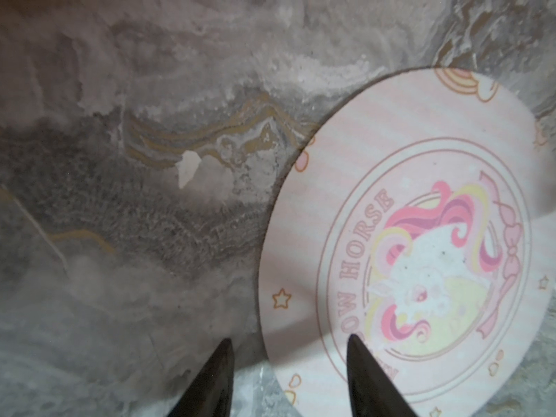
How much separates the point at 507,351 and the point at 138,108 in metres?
0.218

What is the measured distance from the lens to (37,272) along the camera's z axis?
0.262 feet

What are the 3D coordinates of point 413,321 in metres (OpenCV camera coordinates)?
(0.068, 0.053, 0.113)

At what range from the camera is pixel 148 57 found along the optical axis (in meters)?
0.077

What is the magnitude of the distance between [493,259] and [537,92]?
0.266 ft

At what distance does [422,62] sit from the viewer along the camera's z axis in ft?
0.312

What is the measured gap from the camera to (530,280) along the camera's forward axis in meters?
0.125

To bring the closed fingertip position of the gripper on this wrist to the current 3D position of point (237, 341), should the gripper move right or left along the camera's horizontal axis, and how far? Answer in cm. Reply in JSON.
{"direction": "left", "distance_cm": 2.2}

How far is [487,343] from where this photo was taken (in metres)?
0.125

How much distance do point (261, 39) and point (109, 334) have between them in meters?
0.112

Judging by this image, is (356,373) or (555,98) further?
(555,98)

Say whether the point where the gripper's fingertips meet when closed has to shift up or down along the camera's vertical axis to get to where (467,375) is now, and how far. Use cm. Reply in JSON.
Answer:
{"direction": "down", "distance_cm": 3.8}

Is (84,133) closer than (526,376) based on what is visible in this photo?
Yes

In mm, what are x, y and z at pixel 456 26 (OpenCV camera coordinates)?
(76, -73, 96)

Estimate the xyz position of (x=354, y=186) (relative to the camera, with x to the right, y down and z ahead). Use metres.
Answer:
(0.033, -0.009, 0.097)

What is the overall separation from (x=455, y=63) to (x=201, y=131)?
0.111 m

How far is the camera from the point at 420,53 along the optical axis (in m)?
0.094

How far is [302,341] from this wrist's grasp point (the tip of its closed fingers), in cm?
0.9

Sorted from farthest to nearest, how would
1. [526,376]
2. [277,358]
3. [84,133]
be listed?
1. [526,376]
2. [277,358]
3. [84,133]

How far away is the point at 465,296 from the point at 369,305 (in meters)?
0.058

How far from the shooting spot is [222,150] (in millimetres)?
85

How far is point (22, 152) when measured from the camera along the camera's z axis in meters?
0.075

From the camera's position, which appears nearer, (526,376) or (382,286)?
(382,286)

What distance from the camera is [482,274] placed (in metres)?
0.118

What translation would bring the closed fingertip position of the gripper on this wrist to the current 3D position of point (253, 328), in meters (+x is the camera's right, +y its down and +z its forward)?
(-0.016, -0.005, 0.002)

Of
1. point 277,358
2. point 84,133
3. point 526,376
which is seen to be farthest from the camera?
point 526,376

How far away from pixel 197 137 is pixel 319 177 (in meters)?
0.047
